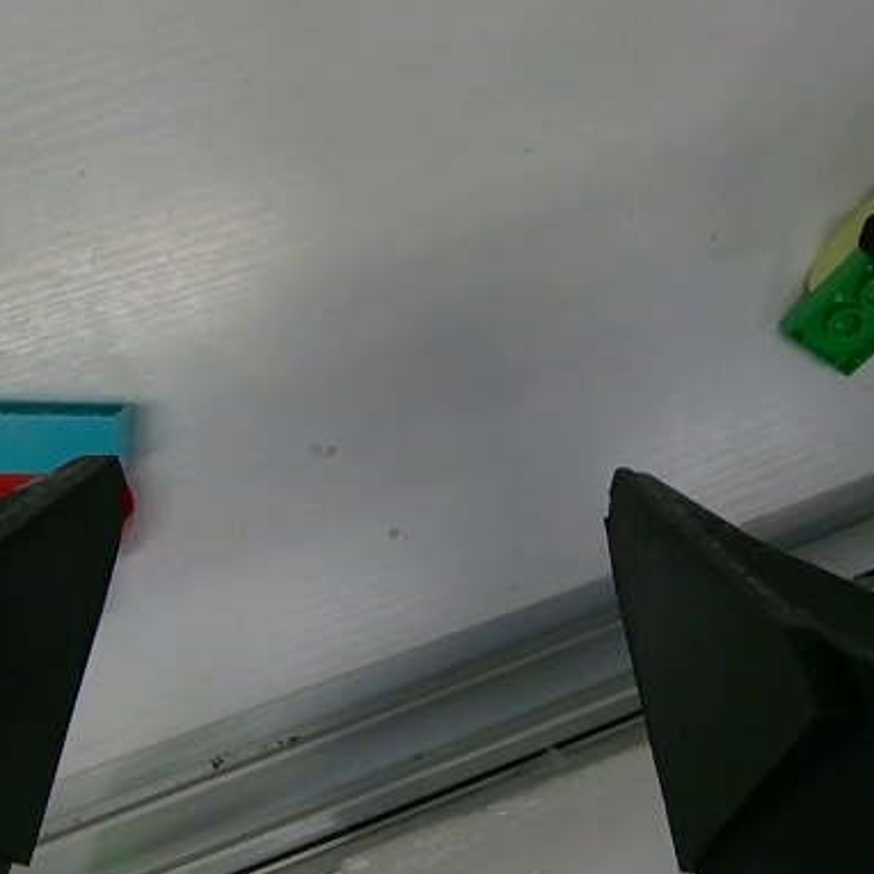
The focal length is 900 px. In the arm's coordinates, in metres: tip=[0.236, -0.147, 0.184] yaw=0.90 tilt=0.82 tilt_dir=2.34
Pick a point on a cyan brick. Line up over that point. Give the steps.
Cyan brick: pixel (24, 435)
Where the gripper would land: (312, 396)
Gap right in the picture: about -0.092 m
Gap up in the picture: about -0.010 m
Picture right, in the arm's axes = (cos(yaw), sin(yaw)) = (cos(0.90), sin(0.90)) = (0.622, 0.783)
Picture up, in the arm's axes = (-sin(yaw), cos(yaw)) = (-0.783, 0.622)
Move = gap right * picture right + gap up * picture up = -0.092 * (0.622, 0.783) + (-0.010) * (-0.783, 0.622) = (-0.049, -0.078) m
Goal = tip + move = (0.236, -0.147) + (-0.049, -0.078) = (0.187, -0.225) m
Length of the move = sqrt((-0.049)^2 + (-0.078)^2) = 0.092 m
Lined up already (within 0.02 m)? 0.092 >= 0.02, so no
